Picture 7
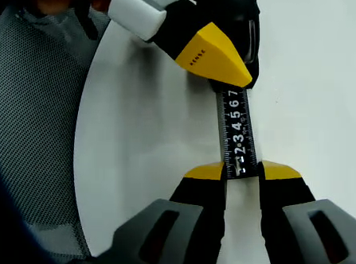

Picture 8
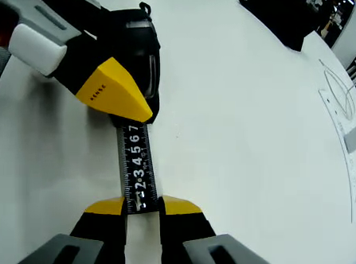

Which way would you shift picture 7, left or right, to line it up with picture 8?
Left.
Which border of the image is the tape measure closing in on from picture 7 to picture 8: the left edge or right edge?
Left edge.
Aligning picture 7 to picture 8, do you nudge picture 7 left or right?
Left.
